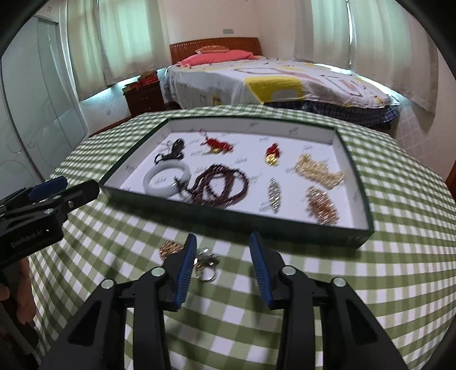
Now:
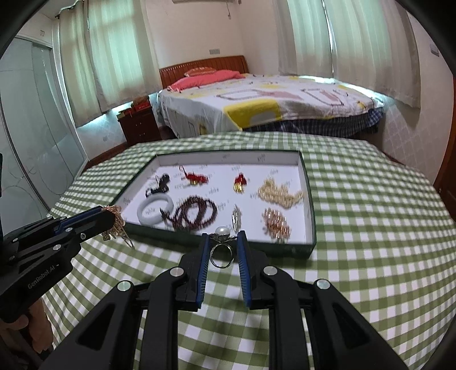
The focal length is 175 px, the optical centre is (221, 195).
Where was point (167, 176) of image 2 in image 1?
[181, 141]
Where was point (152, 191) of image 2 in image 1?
[164, 157]
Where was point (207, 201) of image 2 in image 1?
[235, 172]
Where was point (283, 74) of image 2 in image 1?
[298, 60]
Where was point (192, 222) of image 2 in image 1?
[218, 195]
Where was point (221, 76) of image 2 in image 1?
[234, 56]
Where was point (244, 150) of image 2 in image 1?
[275, 119]
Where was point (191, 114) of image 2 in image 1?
[204, 86]
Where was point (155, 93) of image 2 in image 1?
[163, 68]
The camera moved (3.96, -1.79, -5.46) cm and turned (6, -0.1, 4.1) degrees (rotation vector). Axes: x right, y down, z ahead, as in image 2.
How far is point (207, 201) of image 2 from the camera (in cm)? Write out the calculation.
Same point in image 1: (235, 172)
Lens distortion: small
Without the rotation = (235, 172) rotated by (-6, 0.1, -4.1) degrees = (234, 189)
Disparity in x = 234 - 207 = 27 px
Pixels from centre = 234 - 221 = 13 px
Depth = (focal length · move right - pixels from centre · move ahead) / disparity = (175 · 3.96 - 13 · (-5.46)) / 27 = (693 - (-70.98)) / 27 = 763.98 / 27 = 28.3 cm
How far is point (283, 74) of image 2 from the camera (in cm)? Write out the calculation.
Same point in image 1: (298, 60)
Lens distortion: too large to triangulate
Depth by eye ≈ 165.8 cm
